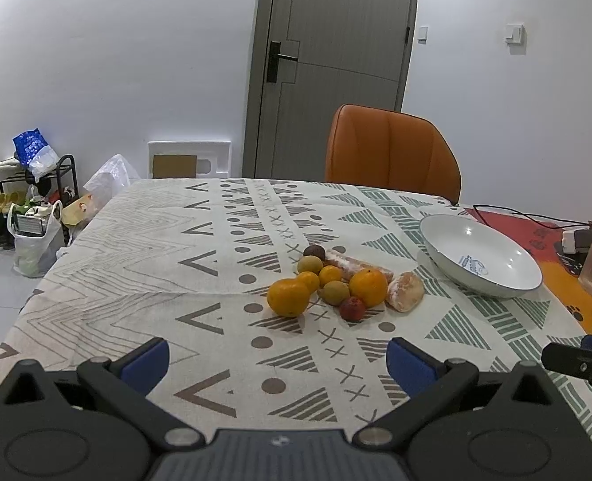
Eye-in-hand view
Q: which is deeper point 463,208 or point 202,378
A: point 463,208
Q: How far apart, point to point, are point 264,227 and point 463,208?
A: 45.1 cm
Q: what depth is point 341,118 at
A: 85.8 cm
Q: How far is point 84,49 from me, looking through this camera?
A: 128.3 cm
Q: Relative to the camera, is point 166,318 nearer than point 264,227?
A: yes
Q: Judging from the image, how far is point 202,378 from point 166,318?
A: 7.7 cm
Q: Camera distance of point 119,400?
A: 6.5 cm
